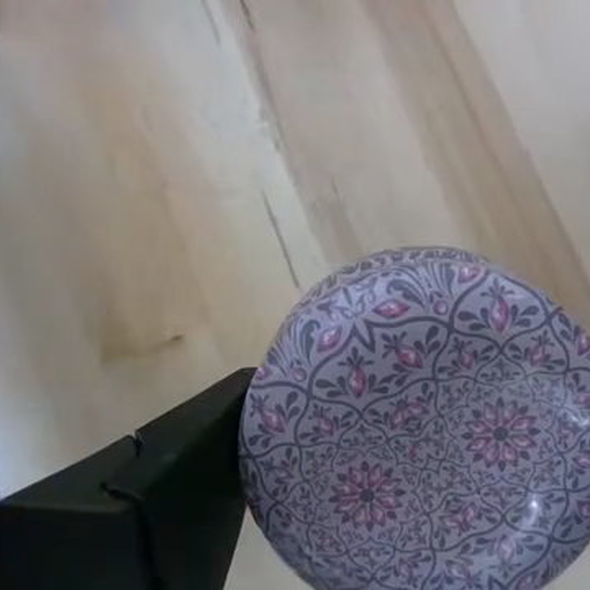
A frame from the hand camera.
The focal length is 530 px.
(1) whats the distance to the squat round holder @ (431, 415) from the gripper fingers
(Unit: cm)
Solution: 2.9
